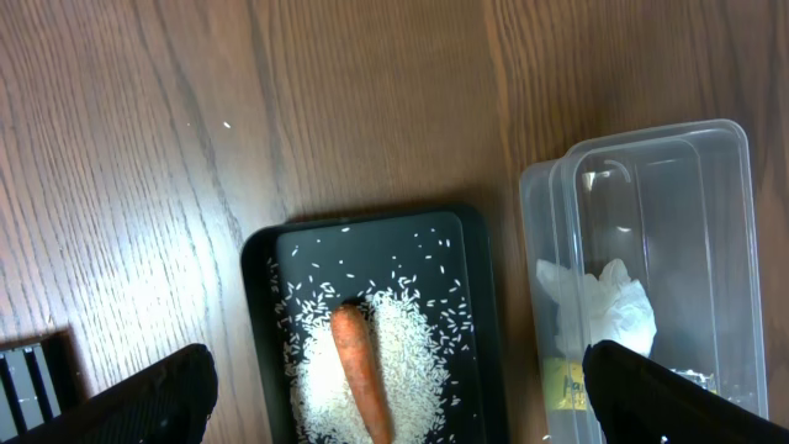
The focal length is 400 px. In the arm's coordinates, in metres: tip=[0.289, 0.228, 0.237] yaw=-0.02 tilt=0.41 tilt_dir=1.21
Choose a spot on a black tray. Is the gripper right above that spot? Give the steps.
Black tray: at (379, 238)
Where the gripper would land: (354, 241)
Gap right in the image ≈ 0.020 m
Gap up in the image ≈ 0.002 m
Image right, in the arm's axes = (cos(yaw), sin(yaw)) = (cos(-0.02), sin(-0.02)) = (1.000, -0.020)
Image up, in the arm's axes = (-sin(yaw), cos(yaw)) = (0.020, 1.000)
Move = gap right · image right + gap up · image up = 0.020 · (1.000, -0.020) + 0.002 · (0.020, 1.000) = (0.020, 0.002) m
Goal = tip + move = (0.289, 0.228) + (0.020, 0.002) = (0.309, 0.230) m
Length of the move = √(0.020² + 0.002²) = 0.02010 m
Lined up (within 0.02 m)? 0.02010 ≥ 0.02, so no
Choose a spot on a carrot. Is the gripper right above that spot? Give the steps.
Carrot: at (349, 328)
Where the gripper would land: (354, 241)
Gap right in the image ≈ -0.006 m
Gap up in the image ≈ -0.067 m
Image right, in the arm's axes = (cos(yaw), sin(yaw)) = (cos(-0.02), sin(-0.02)) = (1.000, -0.020)
Image up, in the arm's axes = (-sin(yaw), cos(yaw)) = (0.020, 1.000)
Move = gap right · image right + gap up · image up = -0.006 · (1.000, -0.020) + (-0.067) · (0.020, 1.000) = (-0.007, -0.067) m
Goal = tip + move = (0.289, 0.228) + (-0.007, -0.067) = (0.282, 0.161) m
Length of the move = √((-0.007)² + (-0.067)²) = 0.067 m
Lined up (within 0.02 m)? 0.067 ≥ 0.02, so no
